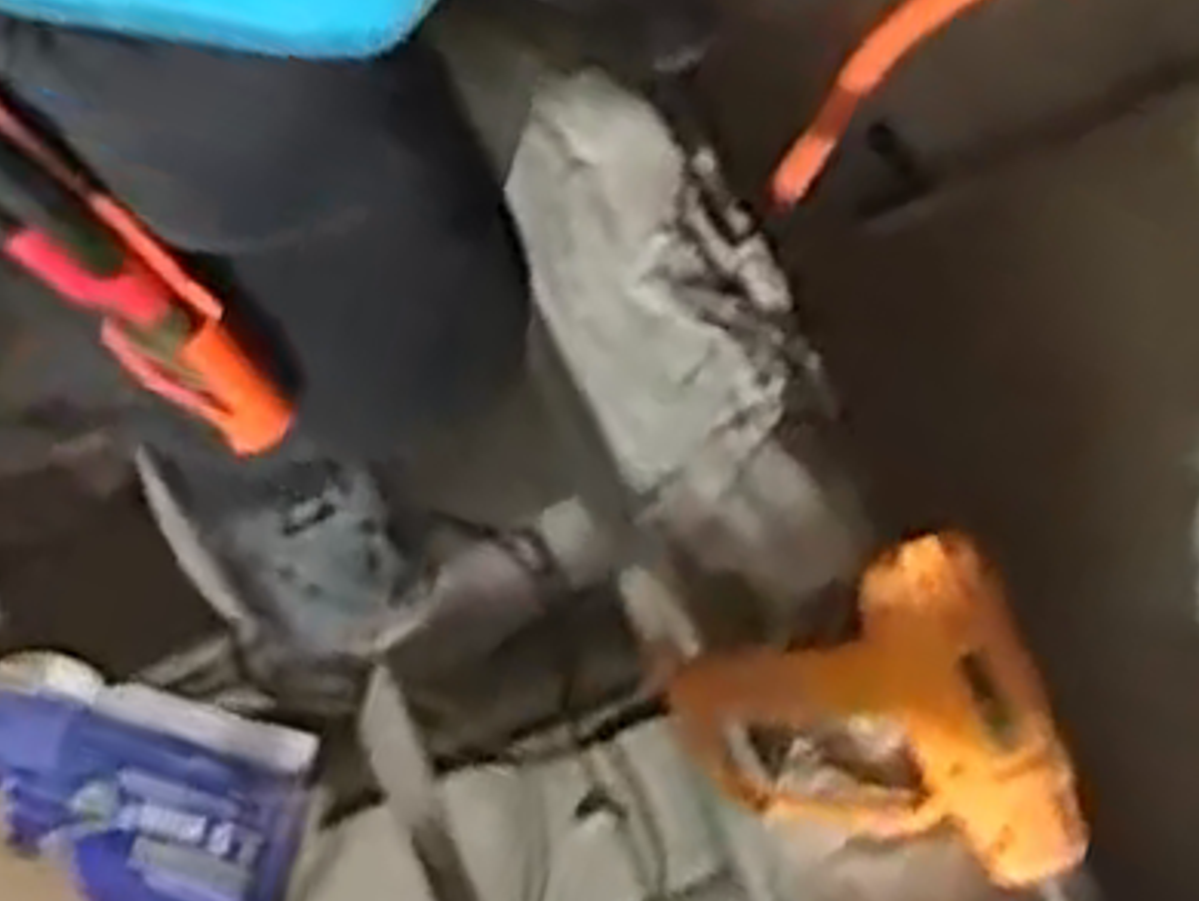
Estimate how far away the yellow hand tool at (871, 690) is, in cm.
119.8
